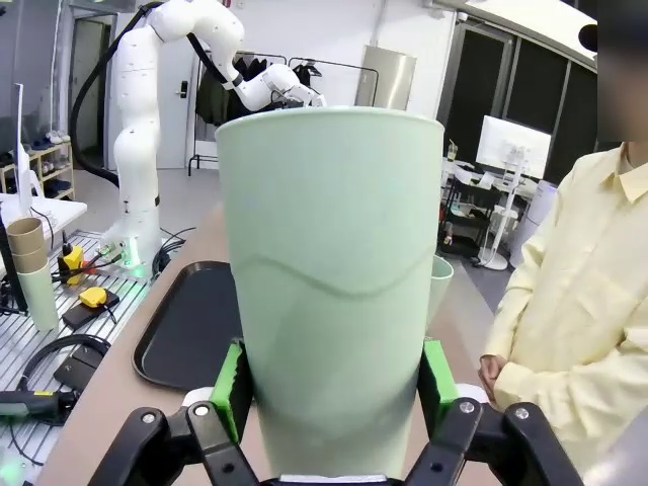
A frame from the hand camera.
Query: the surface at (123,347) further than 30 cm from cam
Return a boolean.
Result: True
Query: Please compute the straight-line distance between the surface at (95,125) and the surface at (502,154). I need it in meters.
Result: 5.065 m.
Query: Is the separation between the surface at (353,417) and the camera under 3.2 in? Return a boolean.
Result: False
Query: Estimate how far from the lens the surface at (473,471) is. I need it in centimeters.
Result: 38.6 cm.
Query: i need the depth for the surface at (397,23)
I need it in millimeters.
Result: 3414 mm.
